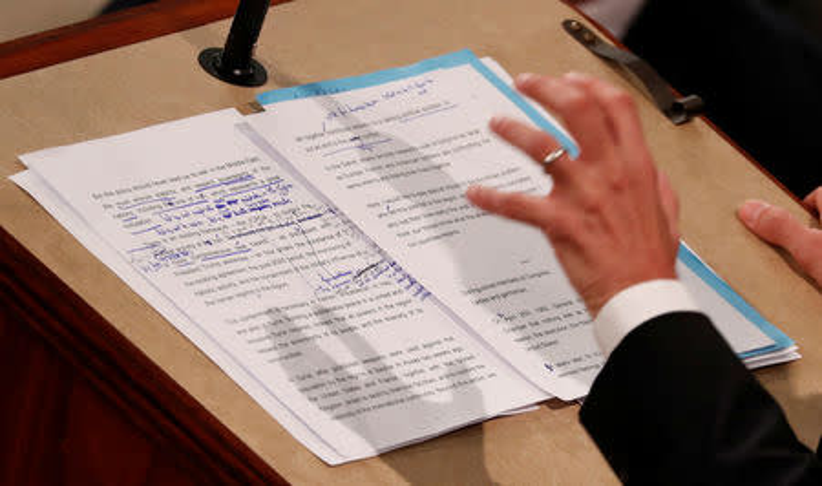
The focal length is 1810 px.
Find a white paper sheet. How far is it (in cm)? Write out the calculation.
Pixel: (282, 285)
Endpoints: (66, 147), (475, 421)
Size in pixels = √((475 − 66)² + (421 − 147)²) = 492 px
Actual size ≈ 29.0 cm
Depth = focal length × actual size ÷ size in pixels = 1810 × 29.0 ÷ 492 = 106.7 cm
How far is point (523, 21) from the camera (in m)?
1.387
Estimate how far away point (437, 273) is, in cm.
110.6
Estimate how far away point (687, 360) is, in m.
0.955
